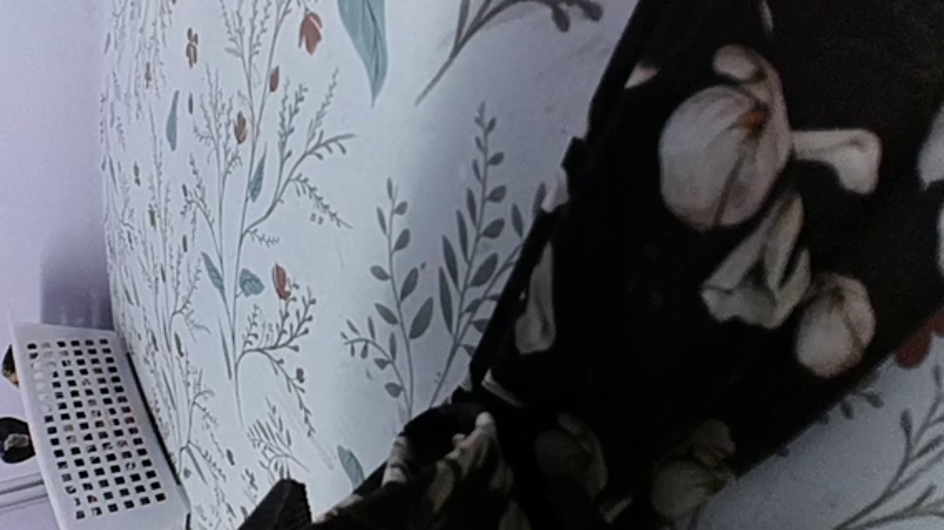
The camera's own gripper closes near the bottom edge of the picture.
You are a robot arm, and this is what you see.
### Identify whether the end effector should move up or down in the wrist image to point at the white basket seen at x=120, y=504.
down

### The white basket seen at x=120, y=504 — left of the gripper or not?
yes

